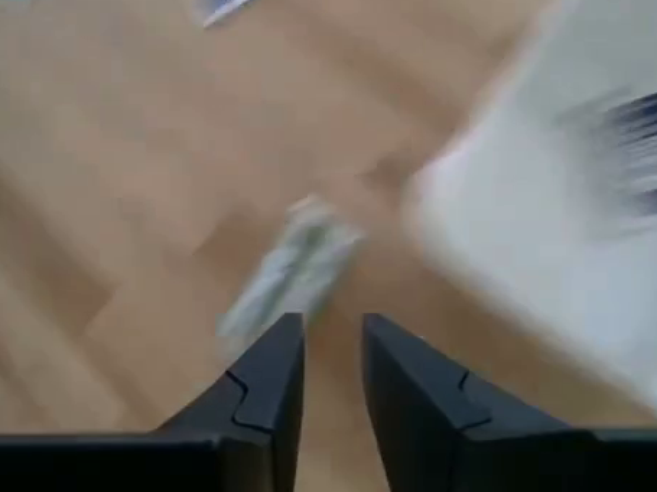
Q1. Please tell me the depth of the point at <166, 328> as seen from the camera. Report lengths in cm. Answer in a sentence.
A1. Its depth is about 24.7 cm.

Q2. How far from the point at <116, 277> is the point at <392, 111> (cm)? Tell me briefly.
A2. Somewhere around 17.6 cm.

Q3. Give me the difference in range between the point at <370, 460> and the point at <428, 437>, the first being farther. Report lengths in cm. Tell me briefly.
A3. About 16.0 cm further away.

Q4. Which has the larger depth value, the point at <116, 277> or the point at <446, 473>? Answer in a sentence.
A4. The point at <116, 277> is the farther one.

